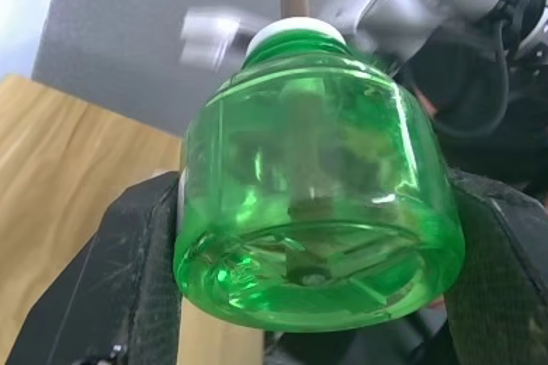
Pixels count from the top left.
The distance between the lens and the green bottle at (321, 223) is 7 cm.
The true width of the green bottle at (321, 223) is 4 cm.
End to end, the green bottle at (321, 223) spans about 6 cm.
